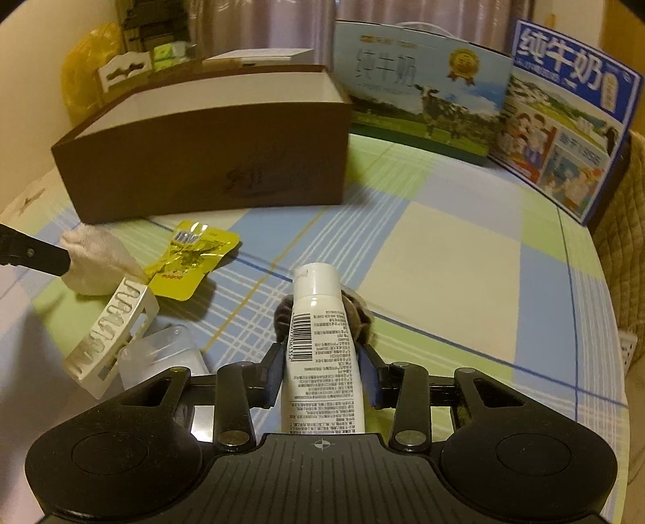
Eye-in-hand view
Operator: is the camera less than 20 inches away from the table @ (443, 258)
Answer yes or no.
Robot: Yes
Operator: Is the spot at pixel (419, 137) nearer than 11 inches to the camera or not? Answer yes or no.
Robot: No
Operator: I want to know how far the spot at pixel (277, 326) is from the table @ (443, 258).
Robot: 6.9 inches
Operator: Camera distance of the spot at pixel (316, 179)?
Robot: 11.8 inches
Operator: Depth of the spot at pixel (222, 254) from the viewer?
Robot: 10.3 inches
